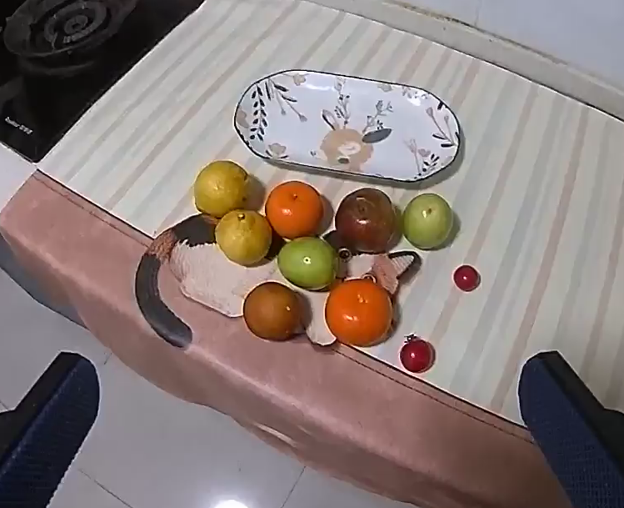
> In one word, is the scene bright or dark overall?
Bright
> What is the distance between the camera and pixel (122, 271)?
That's 54.9 centimeters.
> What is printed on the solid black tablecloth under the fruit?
The tablecloth isn't solid black; it is pale with soft stripes and has a pink edge.
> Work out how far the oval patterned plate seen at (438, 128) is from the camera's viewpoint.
Looks like 62.2 centimeters.
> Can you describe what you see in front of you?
I see a table covered with a pale striped cloth with a pink border, holding a cluster of round fruit in yellow, orange, green and brownish red on a cat-shaped mat. A long patterned dish sits empty behind the fruit, and two small red items lie off to the right. Part of a black stove is visible in the upper left corner, and a light tiled floor shows below.
